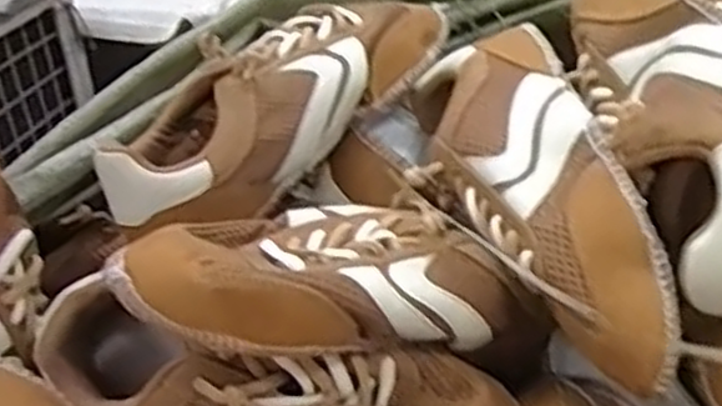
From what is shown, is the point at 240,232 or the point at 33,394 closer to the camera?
the point at 33,394

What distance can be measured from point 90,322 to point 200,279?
139 mm

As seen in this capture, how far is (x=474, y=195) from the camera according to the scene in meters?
0.420

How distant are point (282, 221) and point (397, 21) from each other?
0.156 metres

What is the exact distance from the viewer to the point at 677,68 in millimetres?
401

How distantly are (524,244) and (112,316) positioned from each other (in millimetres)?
218

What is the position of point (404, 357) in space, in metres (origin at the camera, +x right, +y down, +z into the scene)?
(0.019, 0.068, 0.387)

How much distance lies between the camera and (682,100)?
0.378 m

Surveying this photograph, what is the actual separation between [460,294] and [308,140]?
0.123 meters

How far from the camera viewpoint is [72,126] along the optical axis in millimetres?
500

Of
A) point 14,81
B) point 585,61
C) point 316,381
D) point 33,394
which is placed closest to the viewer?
point 33,394

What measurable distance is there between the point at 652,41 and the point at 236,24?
266 millimetres

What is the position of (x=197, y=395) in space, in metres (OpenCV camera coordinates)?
(-0.071, 0.083, 0.382)

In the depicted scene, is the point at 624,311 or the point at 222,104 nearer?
the point at 624,311

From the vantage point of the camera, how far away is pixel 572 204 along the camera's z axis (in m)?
0.383

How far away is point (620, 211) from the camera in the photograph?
371 mm

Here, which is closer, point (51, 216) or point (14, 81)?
point (51, 216)

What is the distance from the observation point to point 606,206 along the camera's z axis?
0.374 m

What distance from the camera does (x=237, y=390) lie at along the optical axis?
0.372m

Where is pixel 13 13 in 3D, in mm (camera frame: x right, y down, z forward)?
(-595, -324, 1500)

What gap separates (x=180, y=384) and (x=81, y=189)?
163 mm

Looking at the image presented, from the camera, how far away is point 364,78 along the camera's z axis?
0.475 meters

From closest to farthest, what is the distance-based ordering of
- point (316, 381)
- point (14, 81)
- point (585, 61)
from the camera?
point (316, 381)
point (585, 61)
point (14, 81)
